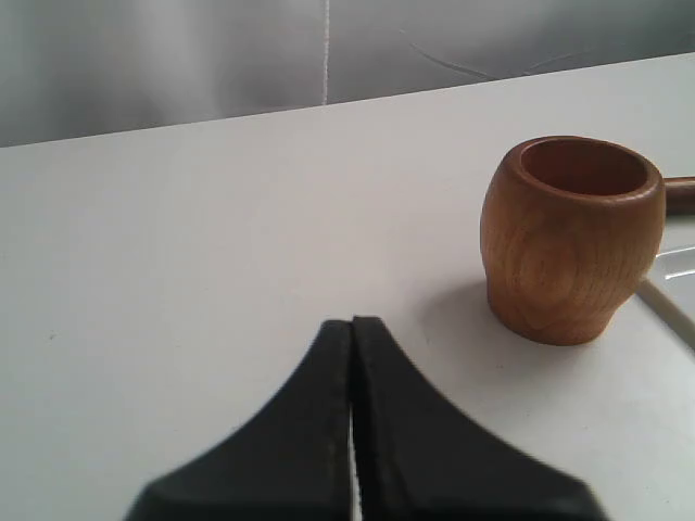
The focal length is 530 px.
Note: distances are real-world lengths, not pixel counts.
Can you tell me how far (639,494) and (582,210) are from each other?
5.77 inches

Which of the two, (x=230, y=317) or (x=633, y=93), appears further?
(x=633, y=93)

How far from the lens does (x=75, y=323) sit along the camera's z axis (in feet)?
1.329

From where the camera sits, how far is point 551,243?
281 mm

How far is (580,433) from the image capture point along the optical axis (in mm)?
292

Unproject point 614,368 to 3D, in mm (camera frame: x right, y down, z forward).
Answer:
(160, 79, 322)

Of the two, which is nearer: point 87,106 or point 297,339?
point 297,339

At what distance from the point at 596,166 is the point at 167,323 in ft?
1.003

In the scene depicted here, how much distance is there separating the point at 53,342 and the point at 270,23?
41.7 cm

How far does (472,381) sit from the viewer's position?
1.038 ft

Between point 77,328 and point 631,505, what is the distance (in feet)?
1.222

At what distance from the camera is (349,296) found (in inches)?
15.00

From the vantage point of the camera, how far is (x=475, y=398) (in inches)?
12.11

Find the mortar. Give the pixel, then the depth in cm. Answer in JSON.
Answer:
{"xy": [570, 239], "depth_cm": 27.4}

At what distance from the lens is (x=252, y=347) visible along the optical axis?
360 millimetres

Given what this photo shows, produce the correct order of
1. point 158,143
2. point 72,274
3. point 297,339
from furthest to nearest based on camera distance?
point 158,143
point 72,274
point 297,339

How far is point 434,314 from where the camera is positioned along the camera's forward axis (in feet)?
1.175

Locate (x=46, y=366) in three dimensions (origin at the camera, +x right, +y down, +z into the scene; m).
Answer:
(-0.213, 0.092, 0.384)
